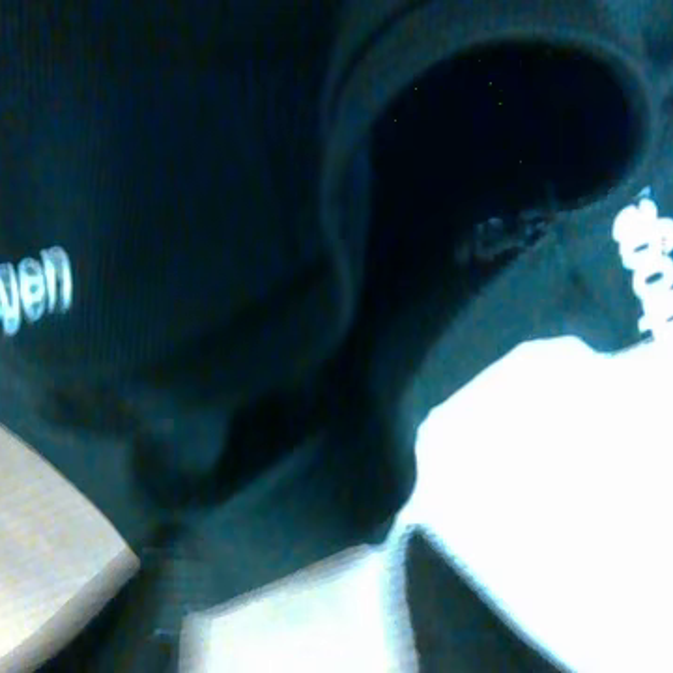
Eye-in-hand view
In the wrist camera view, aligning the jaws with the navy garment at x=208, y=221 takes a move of 2 cm left and 4 cm up.
